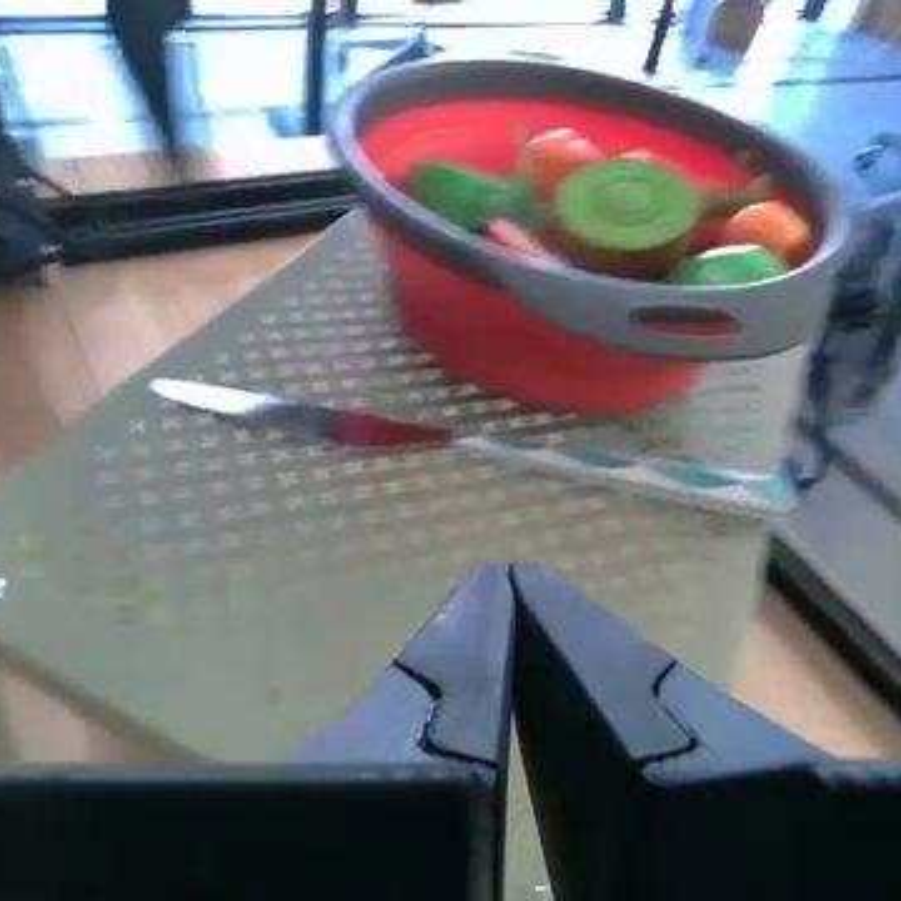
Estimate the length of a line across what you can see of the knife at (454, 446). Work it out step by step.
Physical span ≈ 22.8 cm
Opposite edges: (166, 400), (793, 501)
Span in pixels = √((793 − 166)² + (501 − 400)²) = 635 px
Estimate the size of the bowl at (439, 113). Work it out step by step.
Physical span ≈ 15.3 cm
Opposite edges: (357, 186), (826, 303)
Span in pixels = √((826 − 357)² + (303 − 186)²) = 483 px
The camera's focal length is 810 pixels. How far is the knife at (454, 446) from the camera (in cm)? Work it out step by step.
Distance from the camera = focal length × physical span / span in pixels = 810 × 22.8 / 635 = 29.1 cm
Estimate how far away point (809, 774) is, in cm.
3.7
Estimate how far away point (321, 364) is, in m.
0.32
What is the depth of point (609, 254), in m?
0.27
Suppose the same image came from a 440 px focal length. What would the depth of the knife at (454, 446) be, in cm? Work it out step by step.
Distance from the camera = focal length × physical span / span in pixels = 440 × 22.8 / 635 = 15.8 cm
